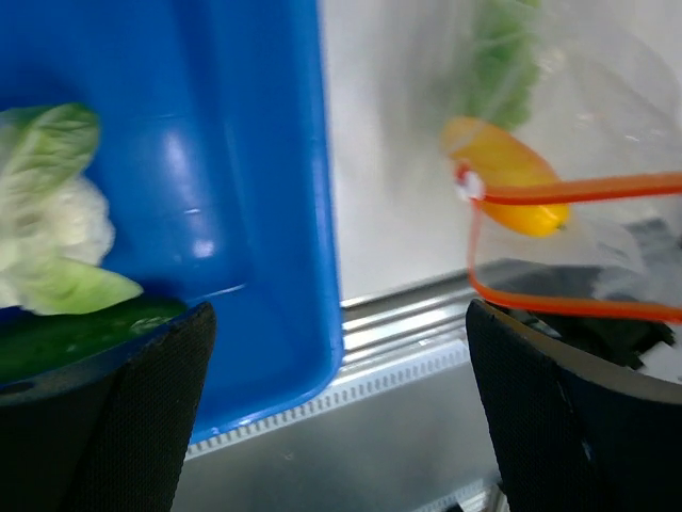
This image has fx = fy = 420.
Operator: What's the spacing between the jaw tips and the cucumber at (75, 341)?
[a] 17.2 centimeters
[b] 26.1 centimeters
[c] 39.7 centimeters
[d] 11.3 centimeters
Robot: b
